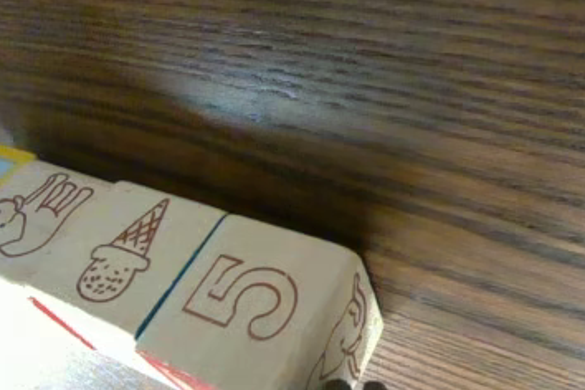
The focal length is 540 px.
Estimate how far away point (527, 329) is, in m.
0.10
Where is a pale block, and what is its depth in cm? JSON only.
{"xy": [263, 329], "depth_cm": 9.0}
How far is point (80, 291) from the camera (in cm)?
10.1
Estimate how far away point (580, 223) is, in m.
0.09
